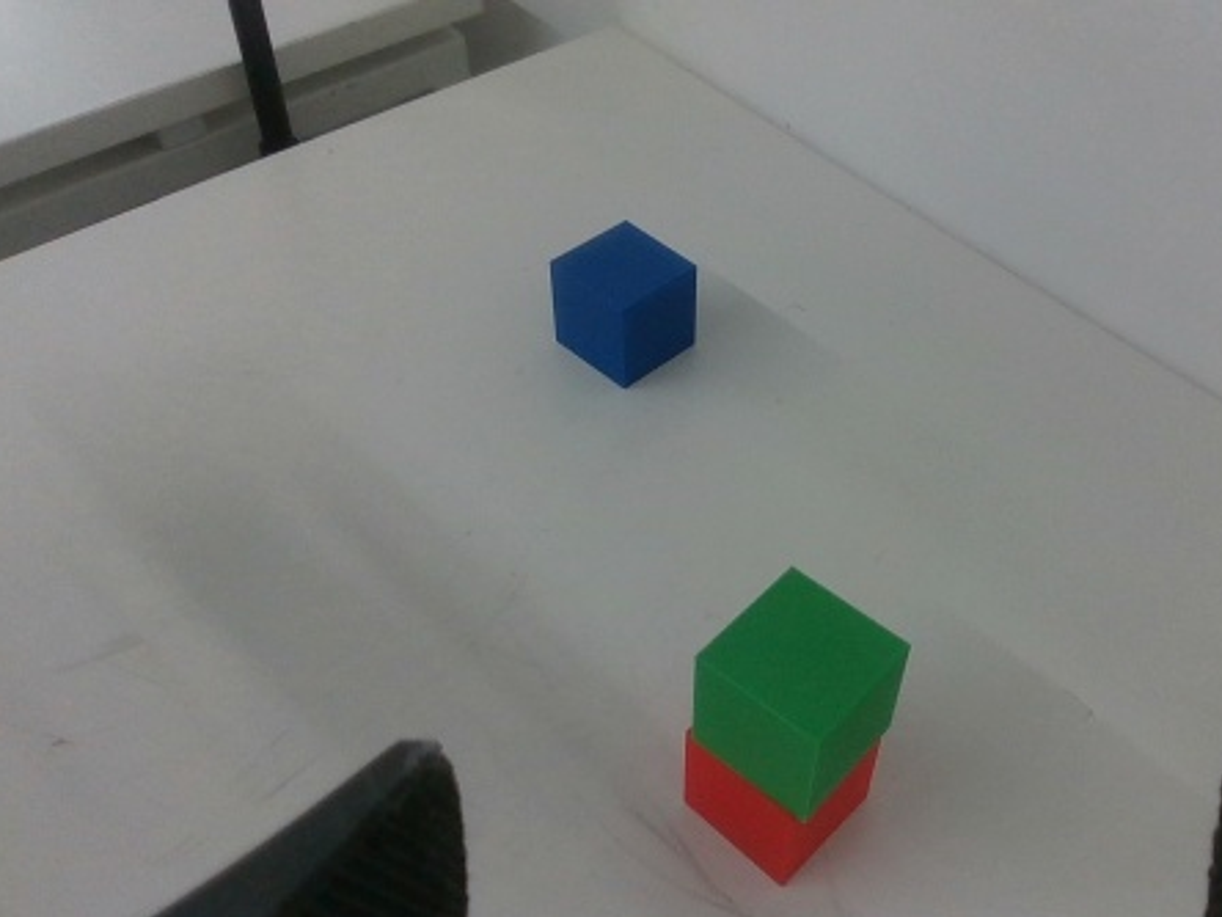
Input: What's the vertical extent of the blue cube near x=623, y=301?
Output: around 5.5cm
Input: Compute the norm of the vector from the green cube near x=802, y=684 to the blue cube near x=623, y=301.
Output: around 25.5cm
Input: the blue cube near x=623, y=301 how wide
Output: around 7.6cm
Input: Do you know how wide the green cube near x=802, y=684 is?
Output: around 6.1cm
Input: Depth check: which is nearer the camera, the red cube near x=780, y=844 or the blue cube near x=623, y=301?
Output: the red cube
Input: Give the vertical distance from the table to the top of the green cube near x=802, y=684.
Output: around 10.6cm
